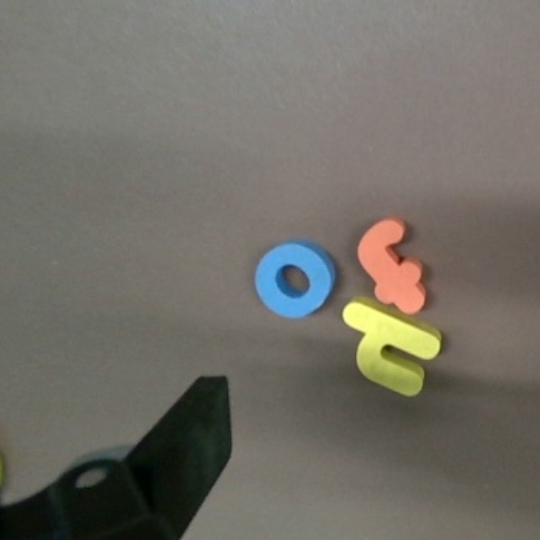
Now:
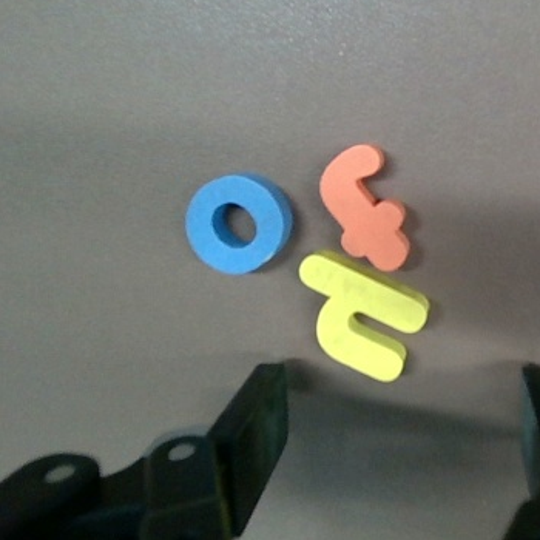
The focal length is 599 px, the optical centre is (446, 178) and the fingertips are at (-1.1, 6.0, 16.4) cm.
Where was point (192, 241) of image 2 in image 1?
[260, 294]
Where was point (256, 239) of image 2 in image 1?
[309, 291]
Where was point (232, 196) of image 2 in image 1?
[290, 259]
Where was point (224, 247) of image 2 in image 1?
[285, 298]
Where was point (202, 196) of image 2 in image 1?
[267, 260]
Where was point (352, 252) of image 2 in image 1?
[383, 299]
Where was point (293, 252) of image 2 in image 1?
[337, 298]
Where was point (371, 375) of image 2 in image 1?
[399, 392]
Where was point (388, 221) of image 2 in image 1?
[409, 276]
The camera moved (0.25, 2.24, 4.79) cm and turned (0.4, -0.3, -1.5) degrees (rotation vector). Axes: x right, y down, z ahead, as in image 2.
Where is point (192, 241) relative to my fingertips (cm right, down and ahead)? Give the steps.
Match in image 1: (260, 294)
Lens distortion: small
With the camera's turn undone = (260, 294) rotated by (-0.4, 0.3, 1.5) degrees = (260, 293)
Shift in x = 260 − 192 = 68 px
Pixels from centre = 260 − 446 = -186 px
Depth = (focal length × move right − pixels from centre × move ahead) ÷ shift = (599 × 0.25 − (-186) × 4.79) ÷ 68 = (149.75 − (-890.94)) ÷ 68 = 1040.69 ÷ 68 = 15.3 cm
Right of the camera = (x − centre x) × depth ÷ focal length = (192 − 446) × 15.3 ÷ 599 = -6.5 cm
Down from the camera = (y − centre y) × depth ÷ focal length = (241 − 178) × 15.3 ÷ 599 = 1.6 cm
From the fingertips = (right, down, depth) − fingertips = (-6.5, 1.6, 15.3) − (-1.1, 6.0, 16.4) = (-5.4, -4.4, -1.1) cm
Between the fingers? no
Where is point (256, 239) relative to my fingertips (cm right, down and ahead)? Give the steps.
Match in image 1: (309, 291)
Lens distortion: small
With the camera's turn undone = (309, 291) rotated by (-0.4, 0.3, 1.5) degrees = (309, 292)
Shift in x = 309 − 256 = 53 px
Pixels from centre = 309 − 446 = -137 px
Depth = (focal length × move right − pixels from centre × move ahead) ÷ shift = (599 × 0.25 − (-137) × 4.79) ÷ 53 = (149.75 − (-656.23)) ÷ 53 = 805.98 ÷ 53 = 15.2 cm
Right of the camera = (x − centre x) × depth ÷ focal length = (256 − 446) × 15.2 ÷ 599 = -4.8 cm
Down from the camera = (y − centre y) × depth ÷ focal length = (239 − 178) × 15.2 ÷ 599 = 1.5 cm
From the fingertips = (right, down, depth) − fingertips = (-4.8, 1.5, 15.2) − (-1.1, 6.0, 16.4) = (-3.7, -4.5, -1.2) cm
Between the fingers? no
